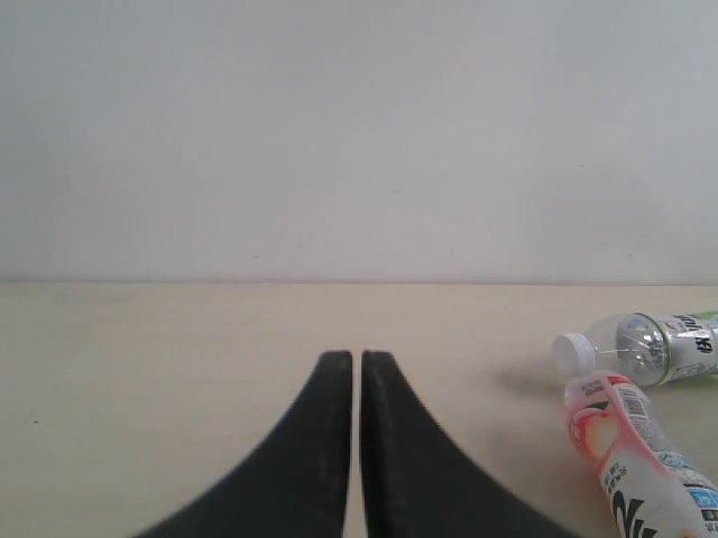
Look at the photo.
Now determine: point 406,42 or the green-white bottle at 662,346, which is farther from the camera? Answer: point 406,42
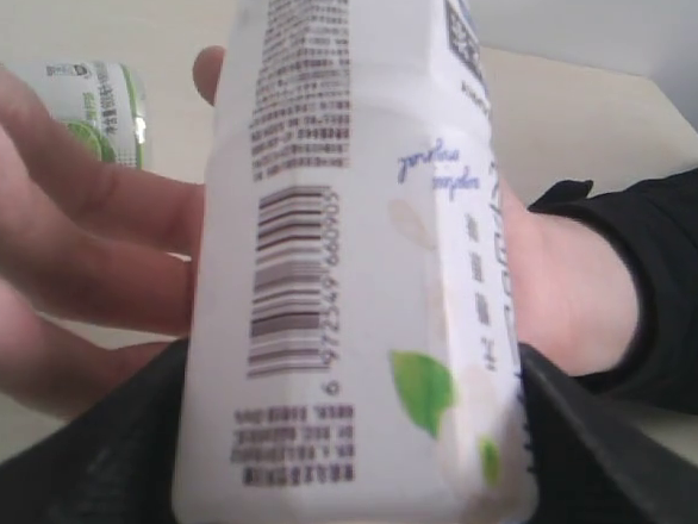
Now determine: point 139,51 or point 293,27, which is farther from the camera? Answer: point 139,51
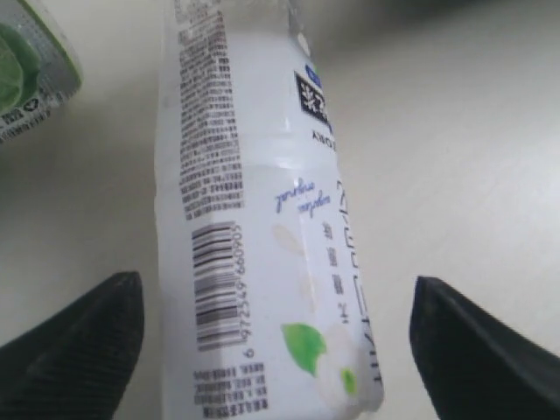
Now determine: point 227,137 or point 115,215, which is farther from the camera? Answer: point 115,215
